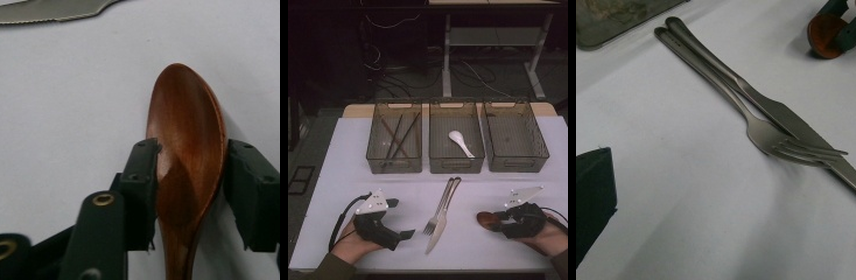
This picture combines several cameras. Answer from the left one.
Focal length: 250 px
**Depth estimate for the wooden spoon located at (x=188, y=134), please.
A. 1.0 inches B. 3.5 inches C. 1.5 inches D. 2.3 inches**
B

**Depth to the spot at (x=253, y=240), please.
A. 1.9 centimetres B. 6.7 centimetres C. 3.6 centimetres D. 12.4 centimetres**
B

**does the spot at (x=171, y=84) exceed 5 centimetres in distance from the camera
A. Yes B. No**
A

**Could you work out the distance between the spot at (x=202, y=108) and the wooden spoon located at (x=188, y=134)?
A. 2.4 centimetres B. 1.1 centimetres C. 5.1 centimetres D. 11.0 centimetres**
B

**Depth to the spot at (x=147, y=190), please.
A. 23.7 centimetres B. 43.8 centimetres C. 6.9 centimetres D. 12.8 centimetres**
C

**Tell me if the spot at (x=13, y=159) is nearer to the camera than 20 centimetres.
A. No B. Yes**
B

